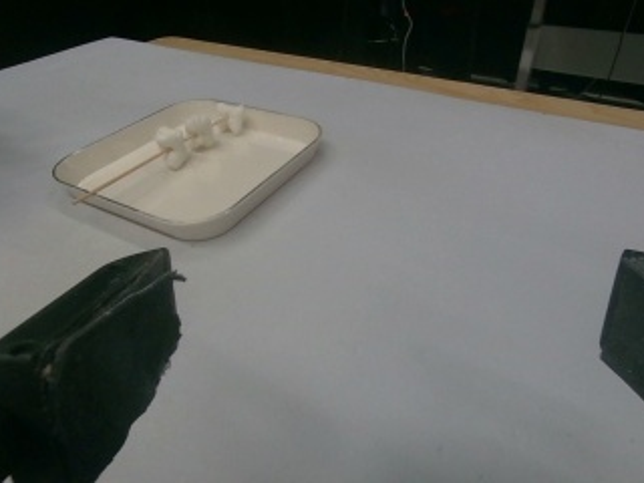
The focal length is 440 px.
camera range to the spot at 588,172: 301mm
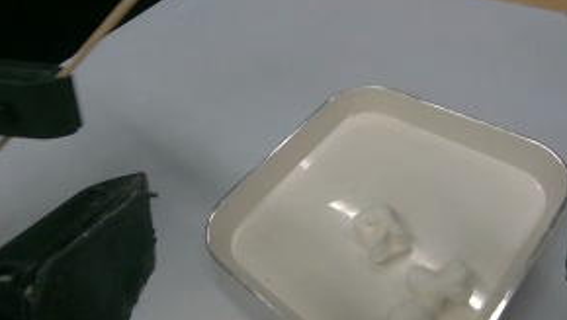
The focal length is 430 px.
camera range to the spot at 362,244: 220mm
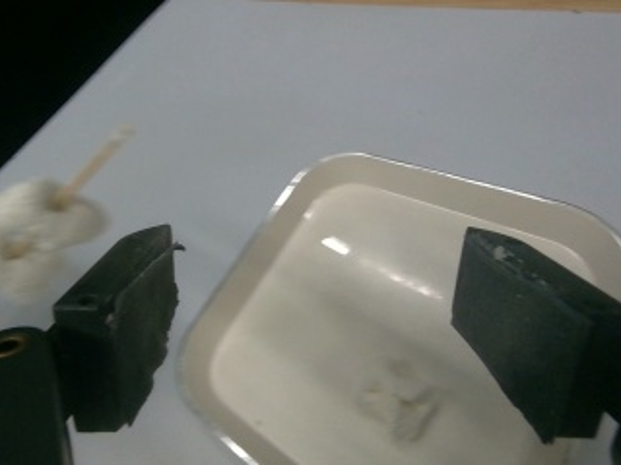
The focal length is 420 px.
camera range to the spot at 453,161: 228mm
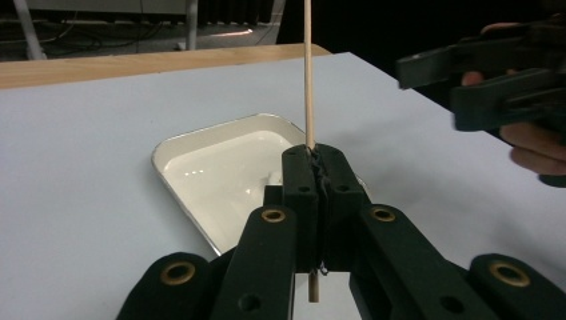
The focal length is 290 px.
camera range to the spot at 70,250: 178mm
